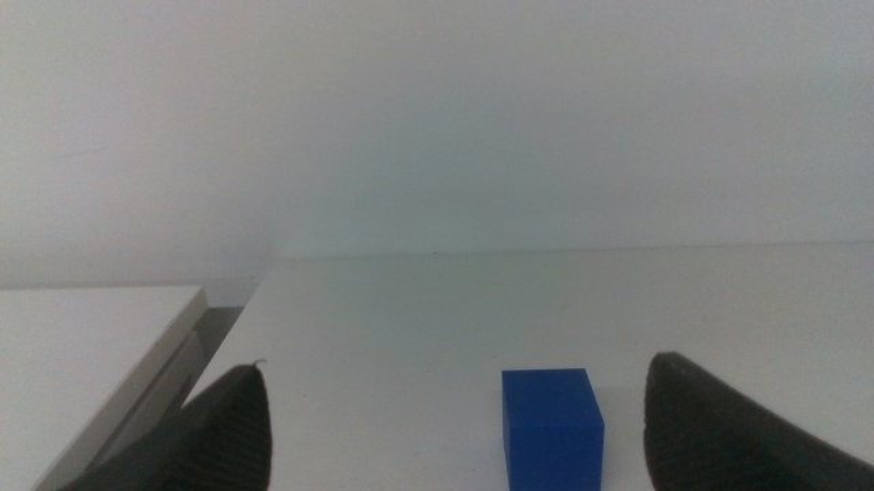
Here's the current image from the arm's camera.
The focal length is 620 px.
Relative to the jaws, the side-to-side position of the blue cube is 56 mm right.
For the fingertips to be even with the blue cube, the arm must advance 164 mm.
